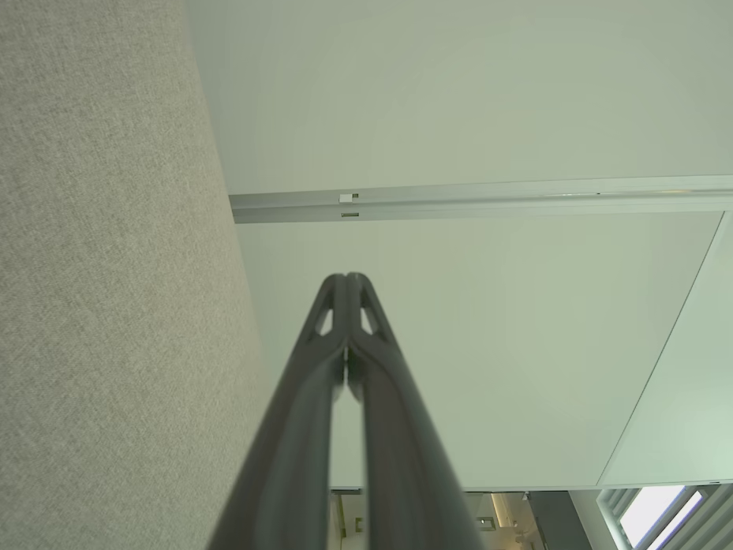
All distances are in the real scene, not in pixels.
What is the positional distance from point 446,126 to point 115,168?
0.516 metres

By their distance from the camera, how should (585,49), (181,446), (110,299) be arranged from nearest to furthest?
(110,299), (181,446), (585,49)

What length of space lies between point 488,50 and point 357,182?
27.5 centimetres

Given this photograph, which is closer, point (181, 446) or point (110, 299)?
point (110, 299)

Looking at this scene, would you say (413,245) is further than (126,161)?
Yes

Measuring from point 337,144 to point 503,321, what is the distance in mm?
495

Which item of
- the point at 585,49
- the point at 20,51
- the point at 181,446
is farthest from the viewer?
the point at 585,49

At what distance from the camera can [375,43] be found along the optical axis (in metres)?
0.543

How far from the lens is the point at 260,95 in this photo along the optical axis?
1.935 feet

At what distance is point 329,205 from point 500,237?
31.7 centimetres

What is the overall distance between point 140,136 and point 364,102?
1.412 ft

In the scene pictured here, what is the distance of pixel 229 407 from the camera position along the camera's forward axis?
36.3cm

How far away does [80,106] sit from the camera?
17.3cm

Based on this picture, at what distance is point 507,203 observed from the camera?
690 mm

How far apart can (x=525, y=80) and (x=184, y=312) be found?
0.579m

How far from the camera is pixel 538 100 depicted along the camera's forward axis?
60.4cm

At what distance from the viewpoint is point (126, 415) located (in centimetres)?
20.7

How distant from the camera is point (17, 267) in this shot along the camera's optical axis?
0.139 meters

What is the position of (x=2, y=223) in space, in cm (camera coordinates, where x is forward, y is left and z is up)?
(13.3, 13.8, 1.9)

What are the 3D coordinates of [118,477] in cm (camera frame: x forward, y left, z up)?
(19.9, 13.4, -11.0)

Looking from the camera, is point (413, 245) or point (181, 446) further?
point (413, 245)

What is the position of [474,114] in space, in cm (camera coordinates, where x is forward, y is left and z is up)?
(60.2, -16.6, 24.8)

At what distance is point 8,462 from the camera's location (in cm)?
13.4
